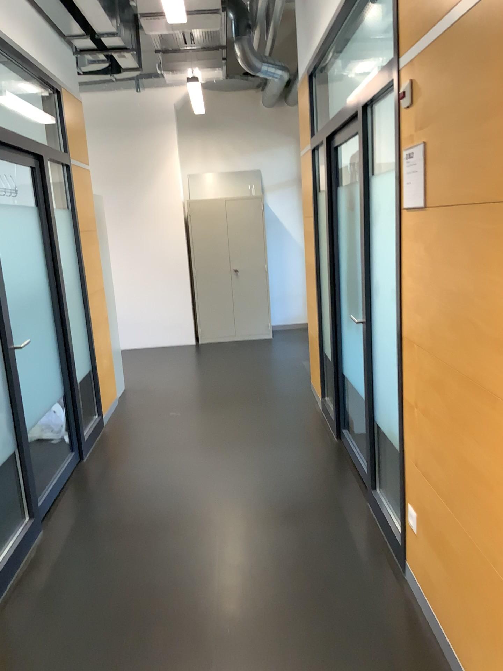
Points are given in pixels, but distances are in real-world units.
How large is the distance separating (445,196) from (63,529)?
2.53 m

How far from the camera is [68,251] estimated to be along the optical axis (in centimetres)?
378

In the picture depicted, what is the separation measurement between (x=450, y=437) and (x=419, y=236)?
703mm

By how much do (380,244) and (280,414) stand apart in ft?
7.35

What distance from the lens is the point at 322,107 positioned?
15.0ft

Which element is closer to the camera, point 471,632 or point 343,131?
point 471,632

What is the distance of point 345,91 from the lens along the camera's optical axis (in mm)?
4391

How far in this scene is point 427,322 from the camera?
76.7 inches

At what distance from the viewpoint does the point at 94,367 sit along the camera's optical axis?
4457 mm

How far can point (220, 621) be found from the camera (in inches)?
88.0

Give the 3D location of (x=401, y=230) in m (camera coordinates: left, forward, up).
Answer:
(-0.58, 2.15, 0.38)

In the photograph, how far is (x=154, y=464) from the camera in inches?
147

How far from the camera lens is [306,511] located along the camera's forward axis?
3.01 metres

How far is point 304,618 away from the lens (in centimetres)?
222

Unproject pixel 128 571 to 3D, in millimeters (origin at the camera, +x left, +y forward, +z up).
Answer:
(566, 2592, -1128)

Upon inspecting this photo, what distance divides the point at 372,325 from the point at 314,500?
1046 mm

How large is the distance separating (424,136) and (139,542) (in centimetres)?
228

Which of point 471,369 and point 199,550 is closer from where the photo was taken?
point 471,369

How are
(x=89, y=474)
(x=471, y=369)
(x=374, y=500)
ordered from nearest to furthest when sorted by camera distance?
(x=471, y=369)
(x=374, y=500)
(x=89, y=474)

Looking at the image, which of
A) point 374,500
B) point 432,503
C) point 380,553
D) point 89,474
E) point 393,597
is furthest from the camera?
point 89,474

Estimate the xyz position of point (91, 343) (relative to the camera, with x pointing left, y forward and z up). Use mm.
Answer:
(1227, 4320, -118)

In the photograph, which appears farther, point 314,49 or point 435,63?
point 314,49

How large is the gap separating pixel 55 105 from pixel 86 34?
0.59 meters
